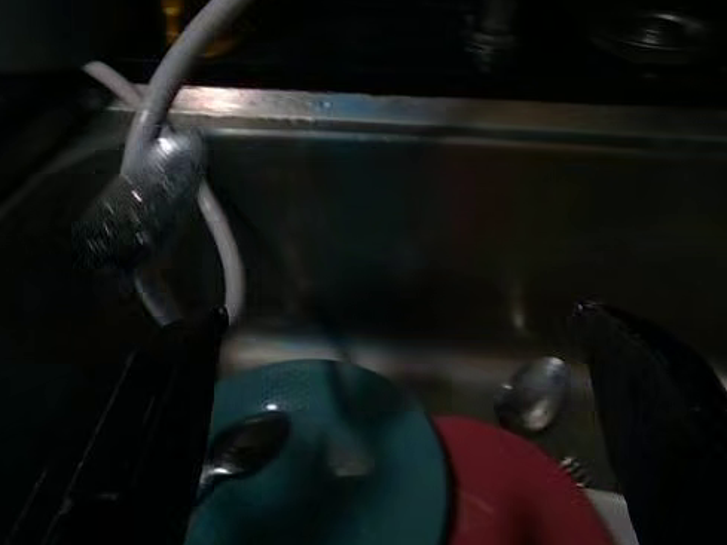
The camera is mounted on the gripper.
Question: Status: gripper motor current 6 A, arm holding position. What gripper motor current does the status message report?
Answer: 6 A

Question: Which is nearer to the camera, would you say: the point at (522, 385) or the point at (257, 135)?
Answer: point at (257, 135)

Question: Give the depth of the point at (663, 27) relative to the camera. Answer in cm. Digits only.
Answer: 38.0

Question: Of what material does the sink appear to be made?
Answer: Metal, likely stainless steel

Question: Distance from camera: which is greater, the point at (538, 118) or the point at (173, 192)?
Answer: point at (538, 118)

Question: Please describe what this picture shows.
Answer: The picture shows a dimly lit metal sink containing a teal dish, a red dish and some cutlery, with a pale hose hanging at the left and dark gripper fingers at the lower edges.

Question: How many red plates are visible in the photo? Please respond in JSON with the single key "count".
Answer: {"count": 1}

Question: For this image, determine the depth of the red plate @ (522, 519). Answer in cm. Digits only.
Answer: 33.5

